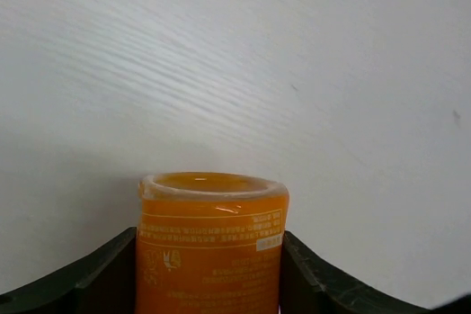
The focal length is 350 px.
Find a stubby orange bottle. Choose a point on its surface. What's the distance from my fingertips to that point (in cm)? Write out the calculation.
Where the fingertips would meet: at (208, 237), depth ~ 14.9 cm
Stubby orange bottle: at (208, 293), depth ~ 10.9 cm
Forward = object depth - fingertip depth = 10.9 - 14.9 = -4.0 cm
Right of the fingertips ~ 0.1 cm
Down from the fingertips ~ 1.3 cm
Distance = sqrt(forward**2 + right**2 + down**2) = sqrt((-4.0)**2 + 0.1**2 + 1.3**2) = 4.2 cm
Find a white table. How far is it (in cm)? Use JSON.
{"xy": [344, 86], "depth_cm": 20.9}
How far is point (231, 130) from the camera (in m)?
0.197
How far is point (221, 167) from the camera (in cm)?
19.9
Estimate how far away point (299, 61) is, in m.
0.199
